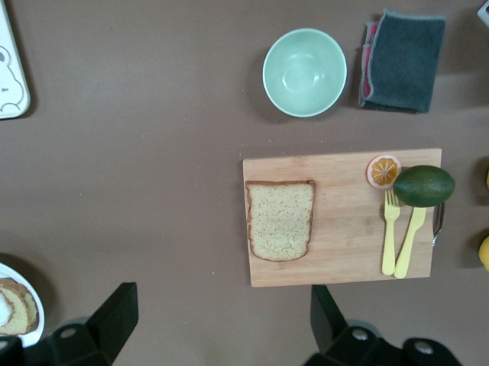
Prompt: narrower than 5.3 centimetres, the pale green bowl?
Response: nope

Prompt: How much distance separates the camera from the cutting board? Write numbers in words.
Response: fifty-two centimetres

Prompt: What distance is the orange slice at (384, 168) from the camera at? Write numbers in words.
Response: forty-nine centimetres

